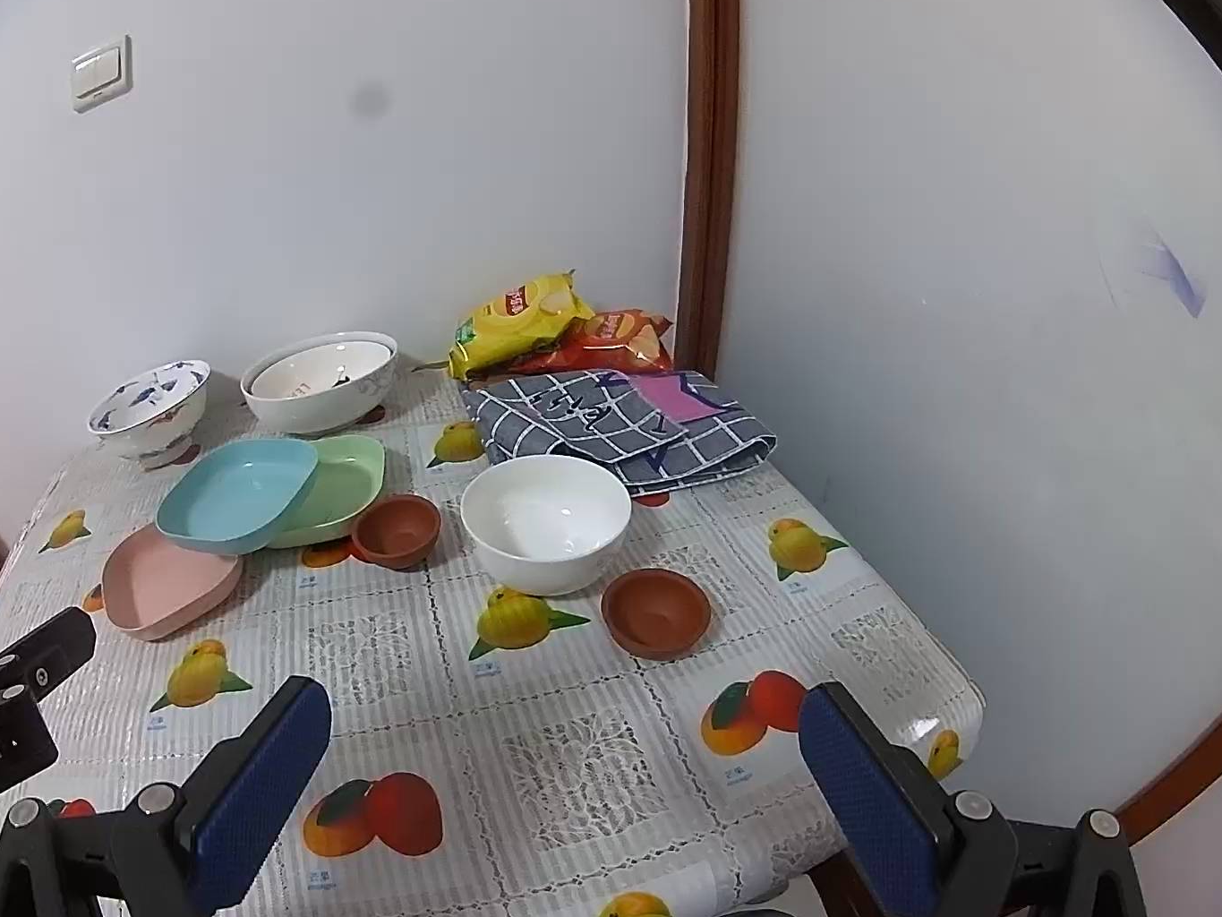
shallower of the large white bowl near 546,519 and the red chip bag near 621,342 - The large white bowl
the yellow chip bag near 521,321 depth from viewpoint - 62 centimetres
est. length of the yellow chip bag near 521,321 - 17 centimetres
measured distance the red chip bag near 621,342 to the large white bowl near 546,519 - 29 centimetres
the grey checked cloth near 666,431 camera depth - 53 centimetres
